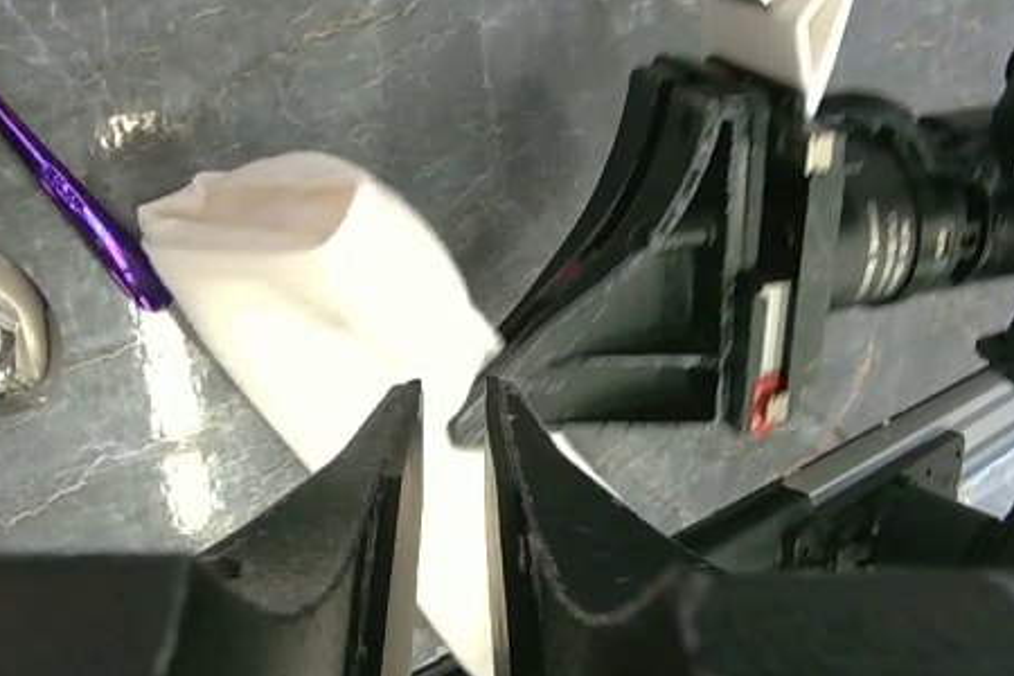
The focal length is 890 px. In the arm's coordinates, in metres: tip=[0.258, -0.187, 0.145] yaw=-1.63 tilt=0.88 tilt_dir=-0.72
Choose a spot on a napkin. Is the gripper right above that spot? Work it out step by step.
Napkin: pixel (305, 273)
Where the gripper would land: (225, 293)
Gap right in the picture ≈ 0.013 m
Gap up in the picture ≈ 0.007 m
Picture right, in the arm's axes = (cos(yaw), sin(yaw)) = (cos(-1.63), sin(-1.63)) = (-0.059, -0.998)
Picture up, in the arm's axes = (-sin(yaw), cos(yaw)) = (0.998, -0.059)
Move = gap right · picture right + gap up · picture up = 0.013 · (-0.059, -0.998) + 0.007 · (0.998, -0.059) = (0.006, -0.013) m
Goal = tip + move = (0.258, -0.187) + (0.006, -0.013) = (0.264, -0.200) m
Length of the move = √(0.006² + (-0.013)²) = 0.014 m
Lined up (within 0.02 m)? 0.014 < 0.02, so yes
